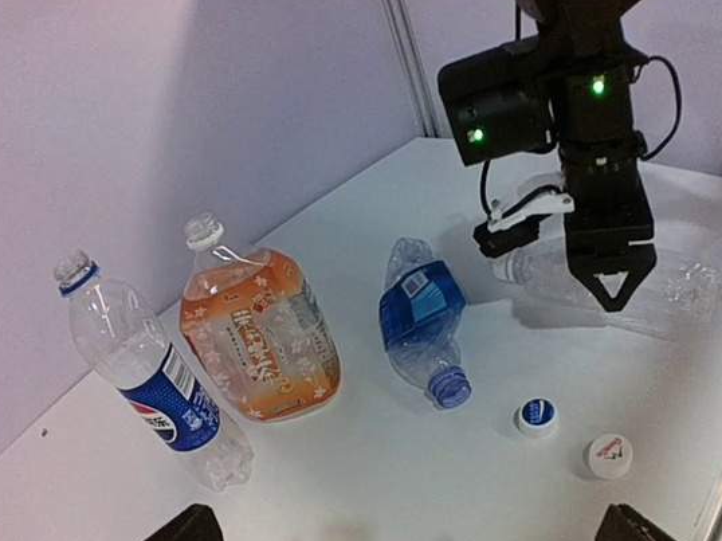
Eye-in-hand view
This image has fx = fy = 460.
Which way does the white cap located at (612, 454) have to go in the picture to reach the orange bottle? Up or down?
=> Up
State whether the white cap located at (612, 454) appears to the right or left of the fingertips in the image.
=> Right
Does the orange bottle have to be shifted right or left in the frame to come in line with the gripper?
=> Right
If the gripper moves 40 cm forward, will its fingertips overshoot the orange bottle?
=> Yes
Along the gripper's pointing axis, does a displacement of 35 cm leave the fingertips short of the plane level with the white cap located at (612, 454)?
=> No
